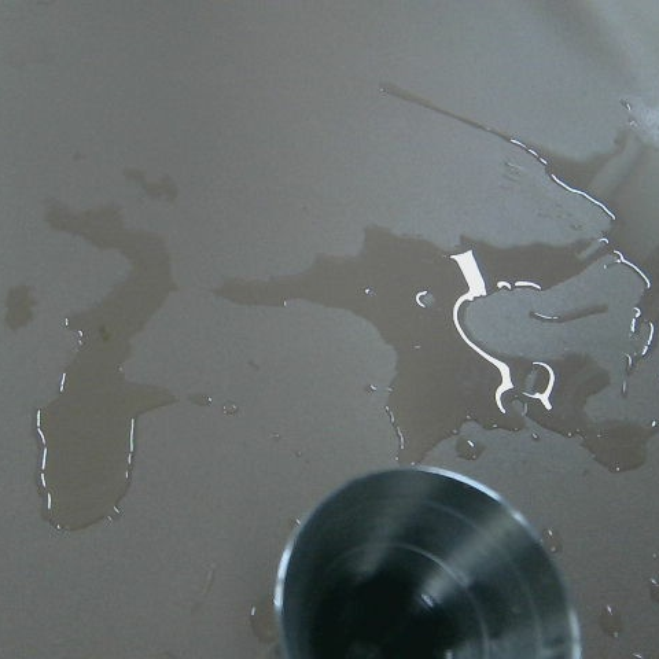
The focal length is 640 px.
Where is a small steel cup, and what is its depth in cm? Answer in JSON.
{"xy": [412, 563], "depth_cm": 12.8}
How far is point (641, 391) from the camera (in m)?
0.273
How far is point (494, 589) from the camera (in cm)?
11.5
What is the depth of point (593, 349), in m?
0.284
